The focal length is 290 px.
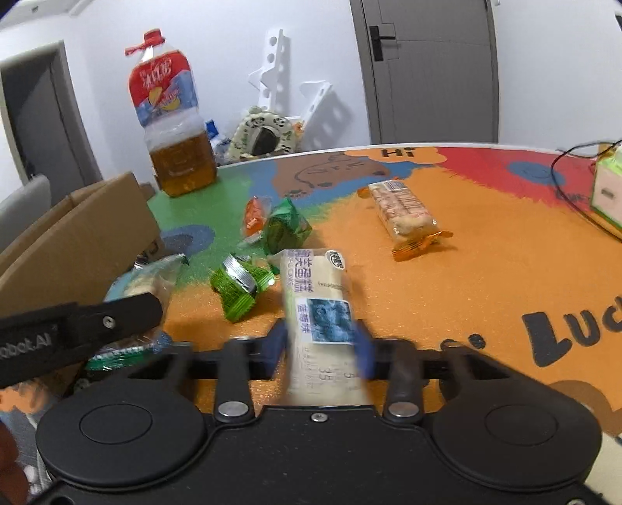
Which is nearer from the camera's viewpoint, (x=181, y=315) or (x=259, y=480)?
(x=259, y=480)

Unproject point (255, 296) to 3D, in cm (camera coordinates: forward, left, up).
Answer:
(18.8, 4.2, -2.7)

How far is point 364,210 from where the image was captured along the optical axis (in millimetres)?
286

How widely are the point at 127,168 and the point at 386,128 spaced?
2.21 metres

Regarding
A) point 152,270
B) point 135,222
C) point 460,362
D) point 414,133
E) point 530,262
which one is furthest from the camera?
point 414,133

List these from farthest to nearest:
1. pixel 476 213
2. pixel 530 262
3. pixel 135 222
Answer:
pixel 476 213 > pixel 135 222 > pixel 530 262

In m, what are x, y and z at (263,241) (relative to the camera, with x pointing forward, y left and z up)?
(0.236, 0.045, 0.013)

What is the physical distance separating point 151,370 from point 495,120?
79.46 inches

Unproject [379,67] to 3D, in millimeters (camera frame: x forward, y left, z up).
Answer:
(1426, -356, 1120)

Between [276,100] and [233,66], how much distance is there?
39.2 cm

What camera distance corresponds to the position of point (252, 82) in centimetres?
149.4

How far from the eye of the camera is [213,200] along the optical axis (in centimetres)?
38.6

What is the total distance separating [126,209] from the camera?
21.9 centimetres

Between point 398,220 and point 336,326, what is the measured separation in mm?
122

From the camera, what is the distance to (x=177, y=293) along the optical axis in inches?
9.00

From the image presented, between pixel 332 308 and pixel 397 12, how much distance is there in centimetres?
183.2

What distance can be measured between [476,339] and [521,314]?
0.130 ft

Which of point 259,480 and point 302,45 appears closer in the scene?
point 259,480

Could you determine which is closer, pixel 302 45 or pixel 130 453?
pixel 130 453

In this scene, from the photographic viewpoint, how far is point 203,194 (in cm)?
41.7

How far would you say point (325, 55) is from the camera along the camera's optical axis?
1.44 metres

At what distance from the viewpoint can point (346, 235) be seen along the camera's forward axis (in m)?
0.25

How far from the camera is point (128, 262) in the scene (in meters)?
0.22
